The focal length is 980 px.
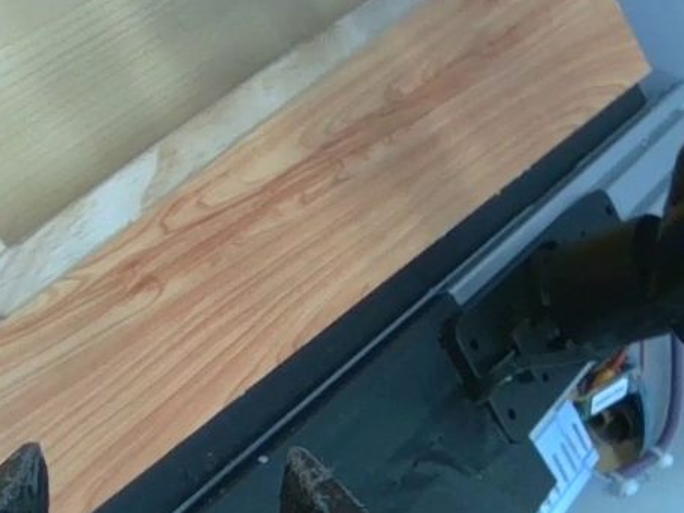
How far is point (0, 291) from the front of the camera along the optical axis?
0.890ft

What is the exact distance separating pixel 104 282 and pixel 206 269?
0.168ft

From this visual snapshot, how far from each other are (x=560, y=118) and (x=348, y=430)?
0.990 feet

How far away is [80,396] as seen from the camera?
34.1 centimetres

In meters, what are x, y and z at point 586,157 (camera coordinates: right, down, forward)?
(0.152, -0.061, 0.674)

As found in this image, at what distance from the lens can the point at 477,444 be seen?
485 mm

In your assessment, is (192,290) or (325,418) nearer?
(192,290)

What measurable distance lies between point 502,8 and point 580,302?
0.210 metres

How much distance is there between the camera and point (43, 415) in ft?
1.074

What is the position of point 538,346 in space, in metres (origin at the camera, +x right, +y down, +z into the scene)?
(0.098, 0.048, 0.528)

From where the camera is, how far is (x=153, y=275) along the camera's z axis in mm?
381

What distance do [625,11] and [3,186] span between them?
1.910ft

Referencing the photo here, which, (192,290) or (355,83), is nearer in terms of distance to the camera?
(192,290)

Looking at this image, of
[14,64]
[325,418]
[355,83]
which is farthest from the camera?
[355,83]

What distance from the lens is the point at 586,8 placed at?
72.3 cm

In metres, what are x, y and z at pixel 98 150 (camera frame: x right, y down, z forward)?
(-0.094, -0.041, 0.374)

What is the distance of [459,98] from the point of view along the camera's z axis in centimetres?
57.5

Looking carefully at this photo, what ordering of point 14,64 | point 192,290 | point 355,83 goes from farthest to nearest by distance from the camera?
point 355,83, point 192,290, point 14,64

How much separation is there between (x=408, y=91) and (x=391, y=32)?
0.110ft

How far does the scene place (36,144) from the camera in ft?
1.160

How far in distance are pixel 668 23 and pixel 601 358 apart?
13.22 inches

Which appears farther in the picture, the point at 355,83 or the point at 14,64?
the point at 355,83

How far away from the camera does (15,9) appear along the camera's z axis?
365mm
